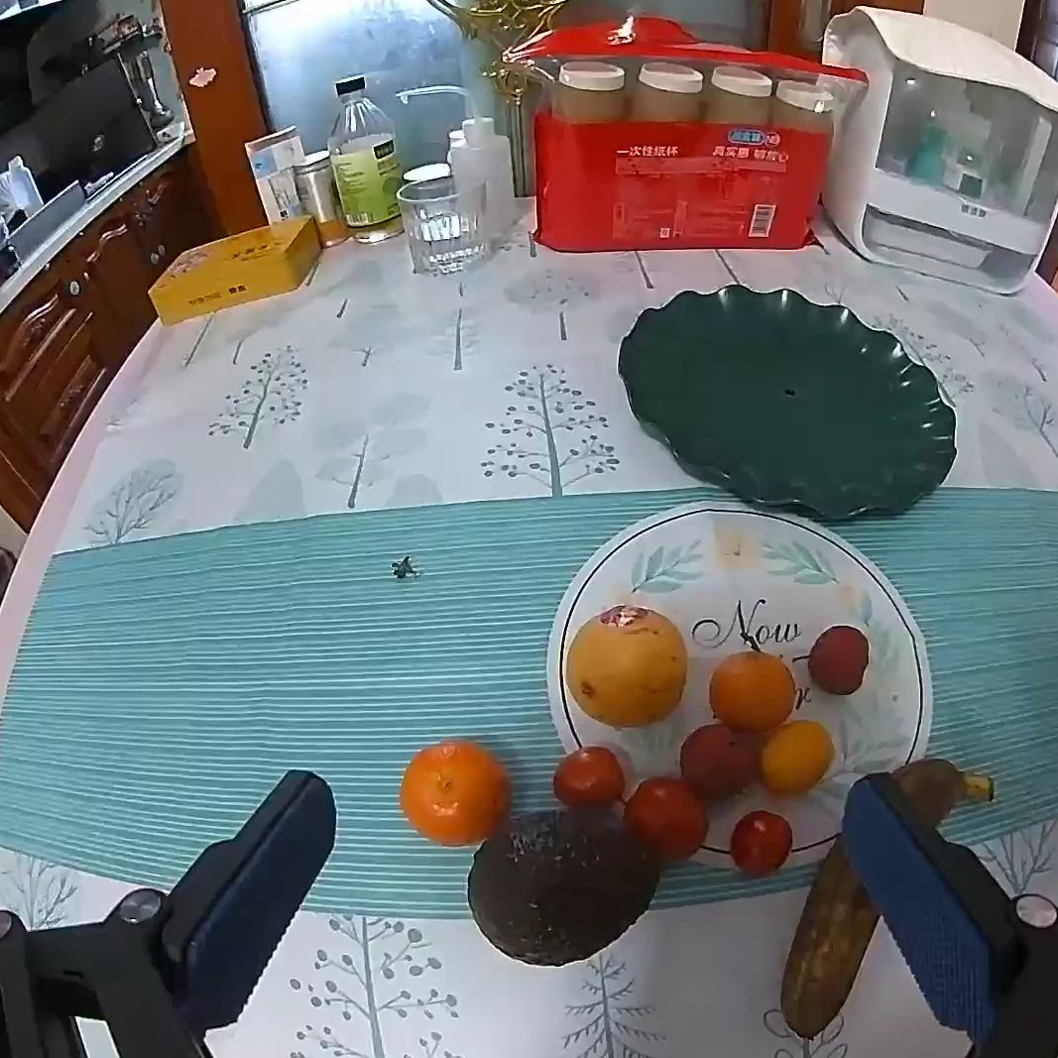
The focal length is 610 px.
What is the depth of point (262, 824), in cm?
8.7
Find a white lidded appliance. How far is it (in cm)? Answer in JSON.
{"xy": [954, 153], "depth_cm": 40.4}
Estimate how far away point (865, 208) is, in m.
0.480
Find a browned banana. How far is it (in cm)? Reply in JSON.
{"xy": [830, 946], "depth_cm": 20.1}
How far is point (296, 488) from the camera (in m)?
0.367
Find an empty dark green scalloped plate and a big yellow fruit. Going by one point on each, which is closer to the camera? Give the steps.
Empty dark green scalloped plate: at (785, 401), depth ≈ 39.3 cm
Big yellow fruit: at (627, 668), depth ≈ 24.6 cm
Comparison: 24.6 < 39.3
Closer: big yellow fruit
